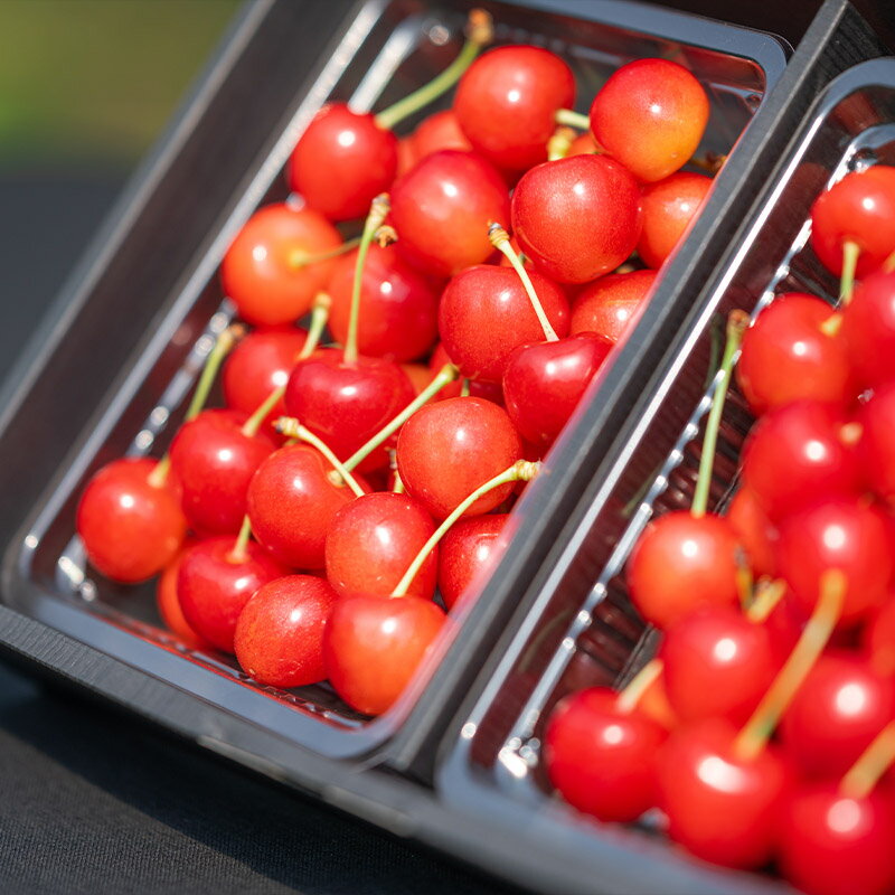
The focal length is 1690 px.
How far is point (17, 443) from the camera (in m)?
0.377
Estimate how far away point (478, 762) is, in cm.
27.8
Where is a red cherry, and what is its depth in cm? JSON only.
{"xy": [721, 794], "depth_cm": 25.3}
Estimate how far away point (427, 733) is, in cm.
27.8
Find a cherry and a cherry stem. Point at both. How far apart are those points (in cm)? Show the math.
Cherry: at (495, 318), depth ≈ 31.8 cm
Cherry stem: at (715, 413), depth ≈ 29.5 cm
Offset in the image plane ≈ 4.2 cm
Depth offset = 31.8 − 29.5 = 2.3 cm
Total distance = √(offset in the image plane² + depth offset²) = √(4.2² + 2.3²) = 4.8 cm
